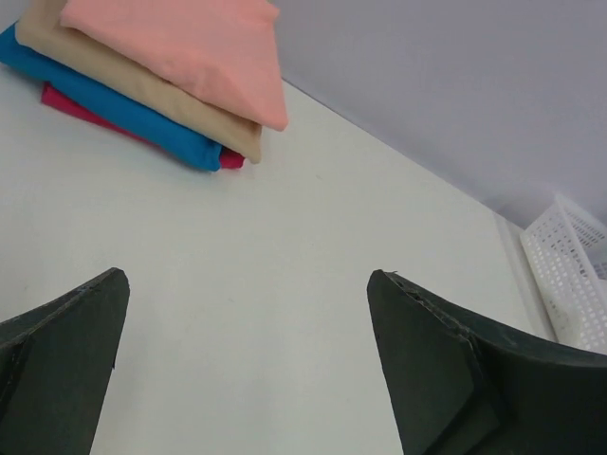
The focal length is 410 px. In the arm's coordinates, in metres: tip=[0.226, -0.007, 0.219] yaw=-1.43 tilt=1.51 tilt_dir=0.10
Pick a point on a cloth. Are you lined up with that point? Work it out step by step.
Cloth: pixel (201, 42)
Spot straight below the gripper: (109, 400)
Error right in the picture: about -0.003 m
Error up in the picture: about 0.314 m
Picture right, in the arm's axes = (cos(yaw), sin(yaw)) = (cos(-1.43), sin(-1.43)) = (0.140, -0.990)
Picture up, in the arm's axes = (-sin(yaw), cos(yaw)) = (0.990, 0.140)
Move = error right * picture right + error up * picture up = -0.003 * (0.140, -0.990) + 0.314 * (0.990, 0.140) = (0.310, 0.047) m
Target = tip + move = (0.226, -0.007) + (0.310, 0.047) = (0.536, 0.040) m
Distance to move = sqrt(0.310^2 + 0.047^2) = 0.314 m
Lined up (within 0.02 m)? 0.314 >= 0.02, so no
